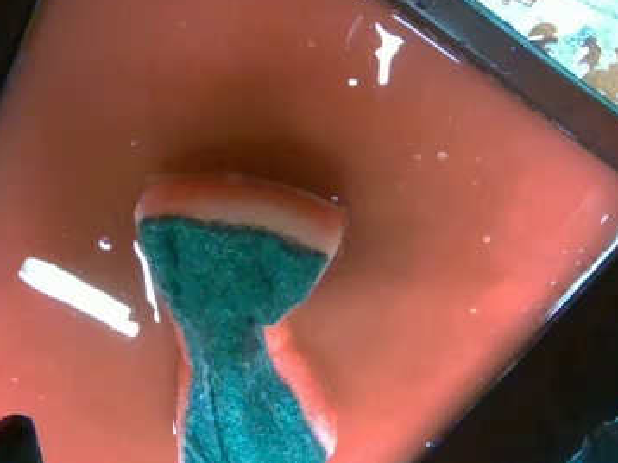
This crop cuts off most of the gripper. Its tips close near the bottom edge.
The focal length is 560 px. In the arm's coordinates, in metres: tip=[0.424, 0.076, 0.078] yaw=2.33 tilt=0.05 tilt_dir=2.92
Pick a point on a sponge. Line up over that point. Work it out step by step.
Sponge: pixel (239, 235)
Where the gripper would land: (301, 292)
Gap right in the image ≈ -0.015 m
Gap up in the image ≈ 0.016 m
Image right, in the arm's axes = (cos(yaw), sin(yaw)) = (cos(2.33), sin(2.33)) = (-0.688, 0.725)
Image up, in the arm's axes = (-sin(yaw), cos(yaw)) = (-0.725, -0.688)
Move = gap right × image right + gap up × image up = -0.015 × (-0.688, 0.725) + 0.016 × (-0.725, -0.688) = (-0.001, -0.022) m
New position = tip + move = (0.424, 0.076) + (-0.001, -0.022) = (0.423, 0.054) m
Length of the move = √((-0.001)² + (-0.022)²) = 0.022 m
Lined up before moving (within 0.02 m)? 0.022 ≥ 0.02, so no
